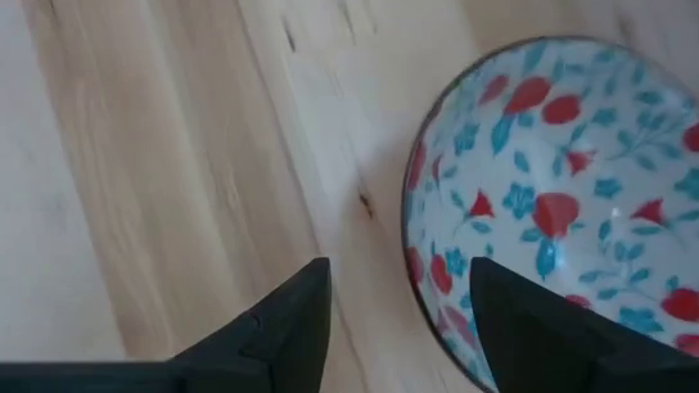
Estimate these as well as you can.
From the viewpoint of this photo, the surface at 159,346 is 6.1 inches away.
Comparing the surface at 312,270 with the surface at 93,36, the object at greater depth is the surface at 93,36.
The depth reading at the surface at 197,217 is 6.4 inches.
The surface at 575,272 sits 6.7 inches from the camera.
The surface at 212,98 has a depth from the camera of 6.7 inches.
